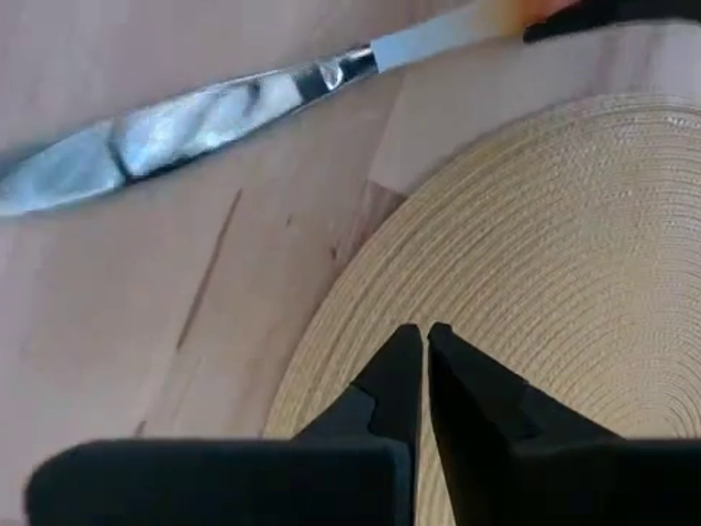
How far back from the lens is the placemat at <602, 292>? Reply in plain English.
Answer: The placemat at <602, 292> lies at roughly 20.0 centimetres from the camera.
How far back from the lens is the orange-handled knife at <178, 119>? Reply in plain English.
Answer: The orange-handled knife at <178, 119> lies at roughly 14.0 centimetres from the camera.
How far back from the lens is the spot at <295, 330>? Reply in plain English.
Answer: The spot at <295, 330> lies at roughly 16.1 centimetres from the camera.
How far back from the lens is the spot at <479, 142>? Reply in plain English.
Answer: The spot at <479, 142> lies at roughly 17.3 centimetres from the camera.
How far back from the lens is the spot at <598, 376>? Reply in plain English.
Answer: The spot at <598, 376> lies at roughly 20.6 centimetres from the camera.
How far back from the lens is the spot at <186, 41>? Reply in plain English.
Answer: The spot at <186, 41> lies at roughly 14.1 centimetres from the camera.
